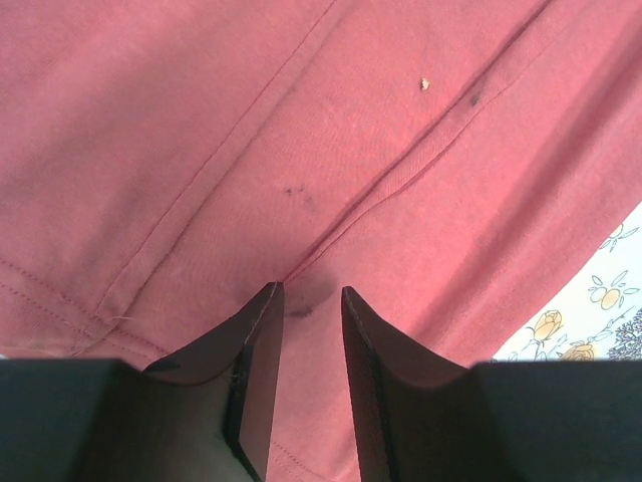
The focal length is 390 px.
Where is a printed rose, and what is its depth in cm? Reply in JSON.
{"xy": [549, 321], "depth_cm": 20.4}
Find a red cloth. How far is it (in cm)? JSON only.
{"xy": [202, 151], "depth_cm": 13.3}
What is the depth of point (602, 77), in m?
0.157
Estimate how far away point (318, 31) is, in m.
0.127
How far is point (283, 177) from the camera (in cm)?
14.3
